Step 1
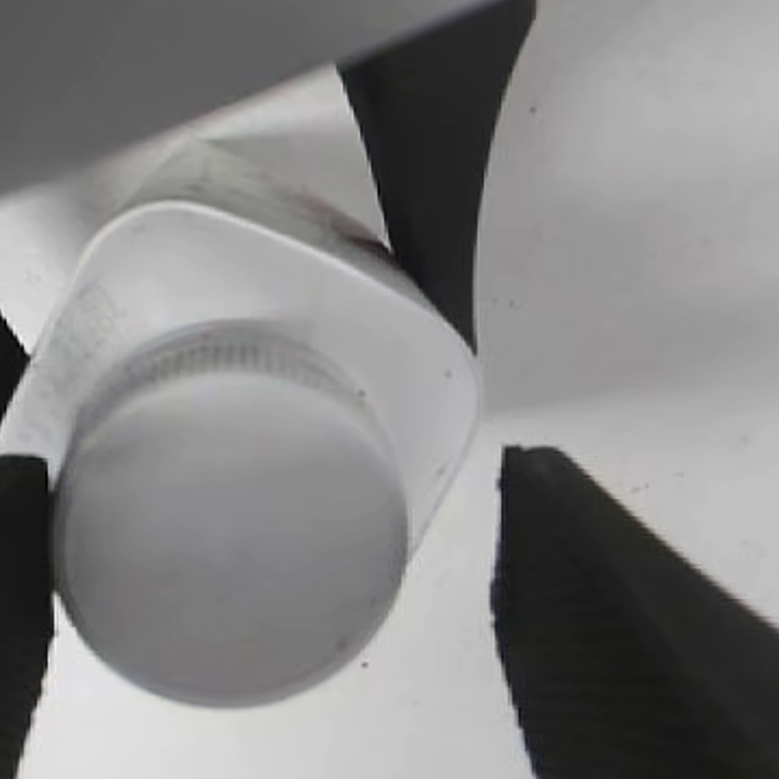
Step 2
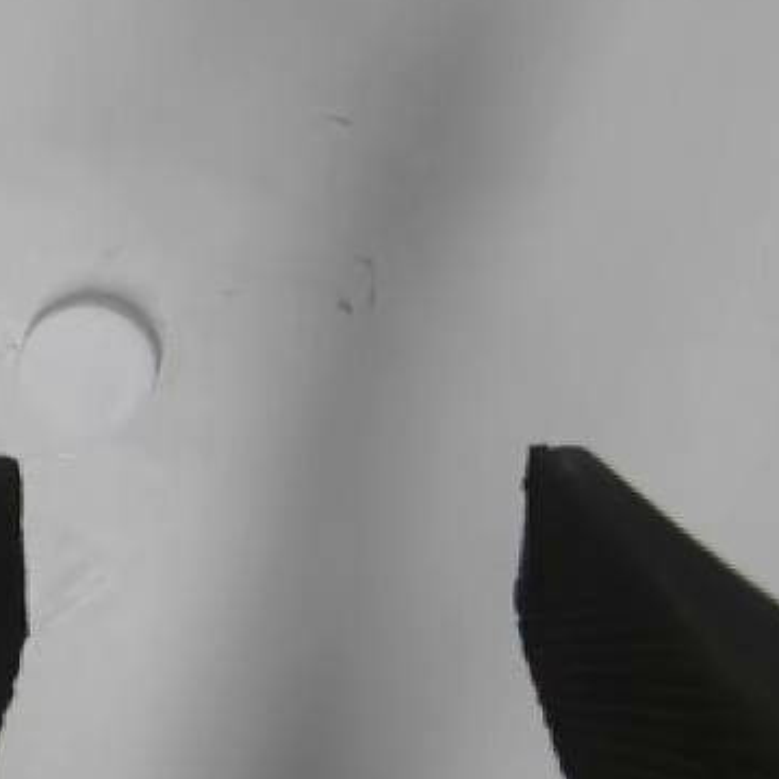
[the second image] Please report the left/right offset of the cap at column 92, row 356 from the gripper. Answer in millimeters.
51 mm left.
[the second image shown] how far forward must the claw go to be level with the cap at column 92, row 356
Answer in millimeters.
175 mm.
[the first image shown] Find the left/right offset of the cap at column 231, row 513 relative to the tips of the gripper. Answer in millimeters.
5 mm left.
